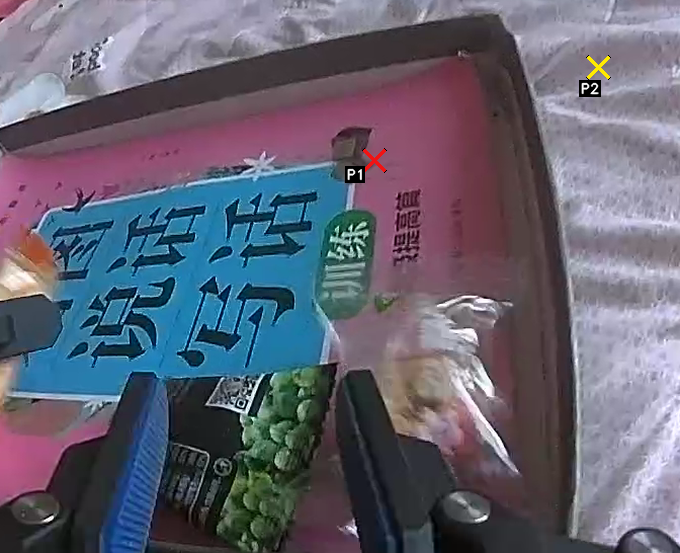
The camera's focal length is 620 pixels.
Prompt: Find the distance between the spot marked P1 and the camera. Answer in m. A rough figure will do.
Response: 0.25 m

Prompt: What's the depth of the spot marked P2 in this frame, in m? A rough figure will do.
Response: 0.26 m

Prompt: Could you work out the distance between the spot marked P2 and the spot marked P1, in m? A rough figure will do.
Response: 0.12 m

